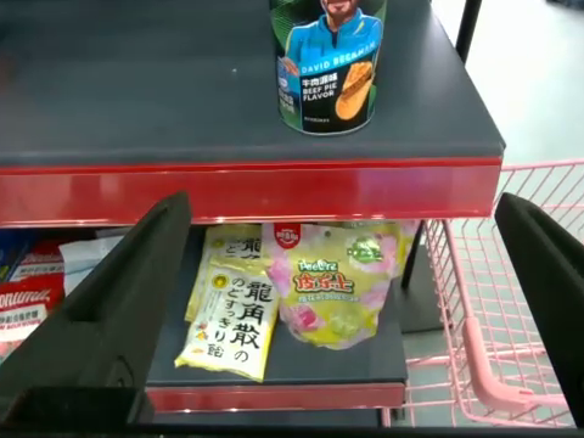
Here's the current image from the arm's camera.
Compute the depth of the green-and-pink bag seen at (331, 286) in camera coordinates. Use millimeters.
I'd say 529 millimeters.
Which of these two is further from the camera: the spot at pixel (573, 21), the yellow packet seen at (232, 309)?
The spot at pixel (573, 21) is further away.
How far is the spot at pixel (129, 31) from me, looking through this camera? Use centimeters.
Estimated at 41.5 centimeters.
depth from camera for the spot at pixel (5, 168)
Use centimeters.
Roughly 27.0 centimeters from the viewpoint.
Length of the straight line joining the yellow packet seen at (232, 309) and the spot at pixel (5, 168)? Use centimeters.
That's roughly 41.0 centimeters.
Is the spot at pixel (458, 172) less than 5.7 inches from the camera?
no
